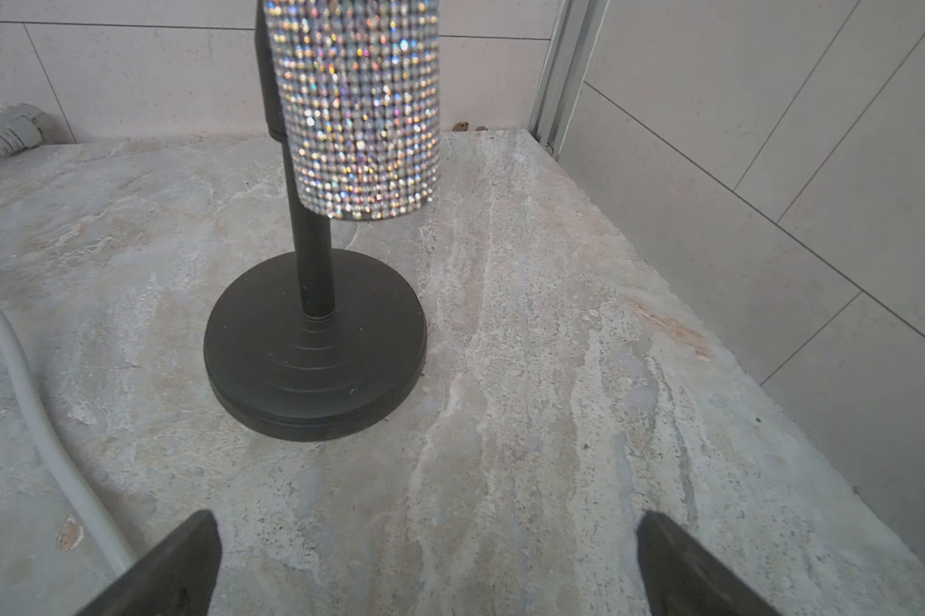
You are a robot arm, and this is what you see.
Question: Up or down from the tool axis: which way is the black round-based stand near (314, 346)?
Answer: Down.

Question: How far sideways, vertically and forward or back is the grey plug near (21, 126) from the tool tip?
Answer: Left 32 centimetres; up 4 centimetres; forward 28 centimetres.

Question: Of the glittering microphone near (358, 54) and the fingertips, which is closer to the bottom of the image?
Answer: The fingertips.

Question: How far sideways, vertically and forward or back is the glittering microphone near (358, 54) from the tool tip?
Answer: Left 2 centimetres; up 9 centimetres; forward 3 centimetres.

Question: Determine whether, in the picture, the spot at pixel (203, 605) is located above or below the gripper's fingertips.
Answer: Below.

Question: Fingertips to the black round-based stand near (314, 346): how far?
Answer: 12 centimetres.

